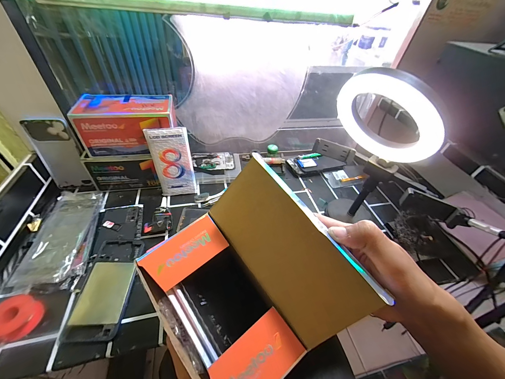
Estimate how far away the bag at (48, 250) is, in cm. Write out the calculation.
Edge pixels: (0, 294), (102, 193)
Actual span ≈ 27.6 cm
Span in the image = sqrt((102 - 0)^2 + (294 - 193)^2) = 144 px
Focal length ≈ 210 px
Distance = focal length * actual span / span in the image = 210 * 27.6 / 144 = 40.2 cm
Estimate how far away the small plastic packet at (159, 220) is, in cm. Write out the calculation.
Edge pixels: (143, 225), (172, 225)
Actual span ≈ 6.0 cm
Span in the image = 172 - 143 = 29 px
Distance = focal length * actual span / span in the image = 210 * 6.0 / 29 = 43.4 cm
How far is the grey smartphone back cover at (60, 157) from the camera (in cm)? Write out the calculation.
Edge pixels: (40, 119), (80, 186)
Actual span ≈ 17.1 cm
Span in the image = sqrt((80 - 40)^2 + (186 - 119)^2) = 78 px
Distance = focal length * actual span / span in the image = 210 * 17.1 / 78 = 46.0 cm
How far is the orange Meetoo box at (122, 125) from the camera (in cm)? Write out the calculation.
Edge pixels: (69, 120), (176, 120)
Actual span ≈ 23.1 cm
Span in the image = 176 - 69 = 107 px
Distance = focal length * actual span / span in the image = 210 * 23.1 / 107 = 45.3 cm
